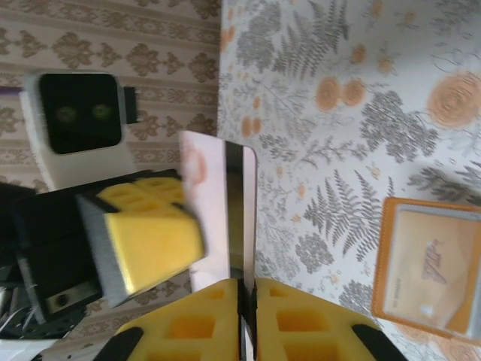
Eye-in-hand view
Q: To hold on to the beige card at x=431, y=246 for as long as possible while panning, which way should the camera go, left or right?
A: right
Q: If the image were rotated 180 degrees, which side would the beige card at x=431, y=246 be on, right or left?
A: left
